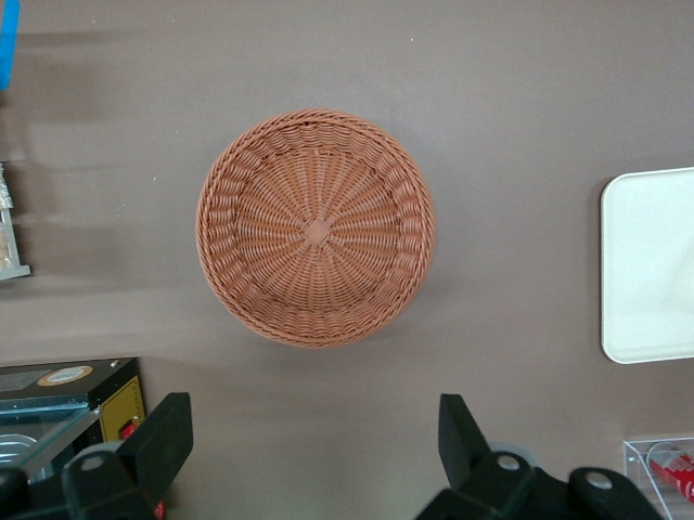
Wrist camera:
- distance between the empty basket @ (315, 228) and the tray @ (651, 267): 18.3 in
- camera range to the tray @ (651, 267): 22.7 in
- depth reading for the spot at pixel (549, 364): 23.7 in
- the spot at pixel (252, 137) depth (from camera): 19.7 in
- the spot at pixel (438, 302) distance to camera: 23.2 in
